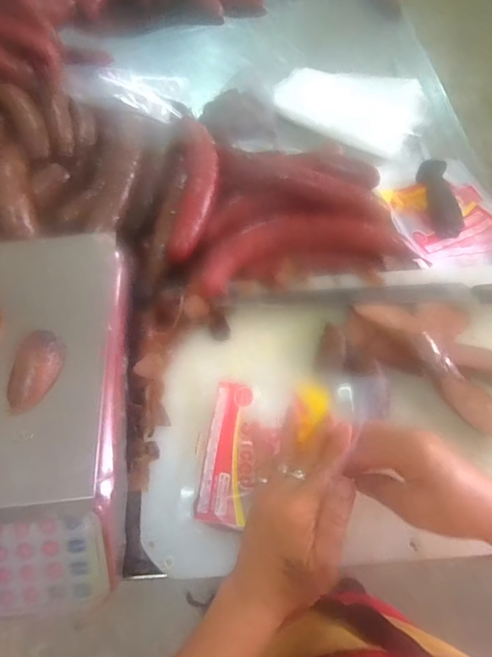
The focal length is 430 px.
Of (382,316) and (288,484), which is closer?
(288,484)

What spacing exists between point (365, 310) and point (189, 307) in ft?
0.624

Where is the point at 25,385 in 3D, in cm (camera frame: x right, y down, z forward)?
(-17.5, 4.5, 33.3)

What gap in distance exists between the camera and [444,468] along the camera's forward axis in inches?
11.84

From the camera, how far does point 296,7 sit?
2.906 feet

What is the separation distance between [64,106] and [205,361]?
16.74 inches

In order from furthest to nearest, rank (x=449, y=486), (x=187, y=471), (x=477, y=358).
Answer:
1. (x=477, y=358)
2. (x=187, y=471)
3. (x=449, y=486)

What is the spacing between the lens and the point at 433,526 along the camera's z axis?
29.4cm

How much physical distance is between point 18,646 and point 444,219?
4.275 feet

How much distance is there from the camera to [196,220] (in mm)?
474

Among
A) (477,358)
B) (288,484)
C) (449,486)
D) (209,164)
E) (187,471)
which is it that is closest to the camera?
(449,486)

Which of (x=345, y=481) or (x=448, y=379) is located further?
(x=448, y=379)

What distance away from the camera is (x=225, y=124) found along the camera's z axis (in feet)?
2.158

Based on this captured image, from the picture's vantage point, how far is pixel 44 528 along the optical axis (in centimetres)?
31.7

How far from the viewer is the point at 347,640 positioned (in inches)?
14.43

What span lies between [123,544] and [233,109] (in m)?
0.609

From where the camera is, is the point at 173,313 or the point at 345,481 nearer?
the point at 345,481

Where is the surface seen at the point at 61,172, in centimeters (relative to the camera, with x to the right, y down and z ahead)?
(-22.9, -19.4, 51.7)

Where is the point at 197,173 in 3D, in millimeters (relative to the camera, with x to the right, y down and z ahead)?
(-59, -187, 512)

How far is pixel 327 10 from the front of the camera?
87.1 cm

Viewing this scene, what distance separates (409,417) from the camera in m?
0.427

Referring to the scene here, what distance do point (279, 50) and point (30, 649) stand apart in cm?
144.3

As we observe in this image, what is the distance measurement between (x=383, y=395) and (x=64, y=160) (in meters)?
0.471
